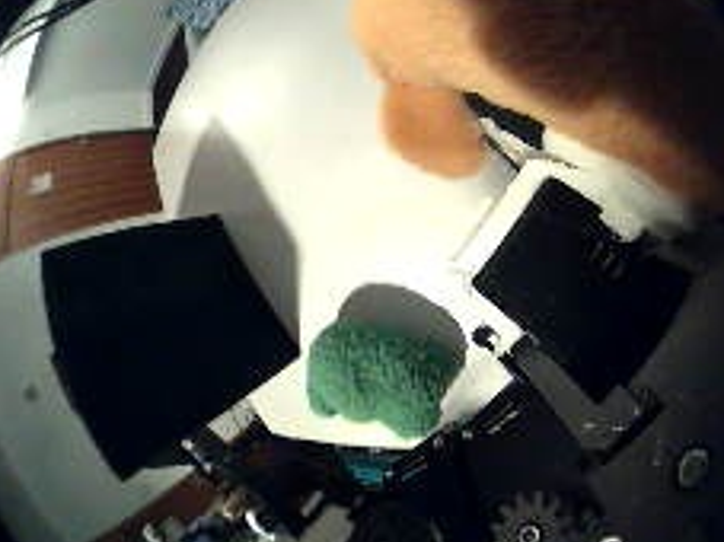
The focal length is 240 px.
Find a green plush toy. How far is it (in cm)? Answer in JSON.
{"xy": [384, 374], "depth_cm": 18.0}
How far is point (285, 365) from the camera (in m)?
0.31
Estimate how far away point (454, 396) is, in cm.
23.8
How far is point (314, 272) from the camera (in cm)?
28.0
